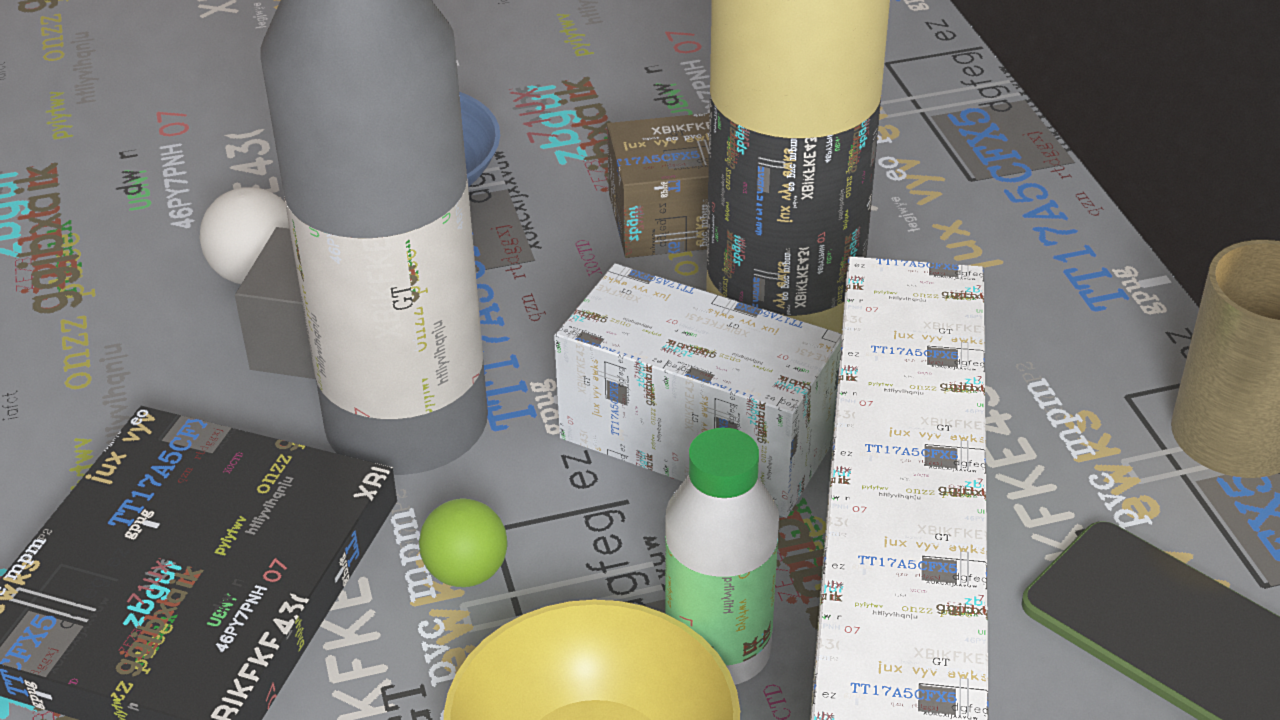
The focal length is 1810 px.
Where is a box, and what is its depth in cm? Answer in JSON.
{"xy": [660, 183], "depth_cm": 104.8}
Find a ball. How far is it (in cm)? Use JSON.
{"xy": [463, 543], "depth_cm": 85.9}
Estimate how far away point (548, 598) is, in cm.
88.1
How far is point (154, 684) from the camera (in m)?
0.811
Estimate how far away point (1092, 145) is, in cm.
162.8
